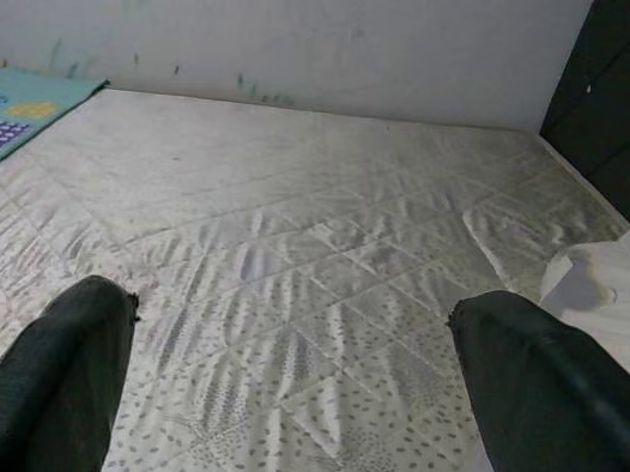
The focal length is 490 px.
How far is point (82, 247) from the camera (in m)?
0.762
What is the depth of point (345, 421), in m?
0.533
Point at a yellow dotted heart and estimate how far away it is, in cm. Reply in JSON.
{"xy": [35, 110], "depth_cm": 119.7}
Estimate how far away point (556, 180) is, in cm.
108.4
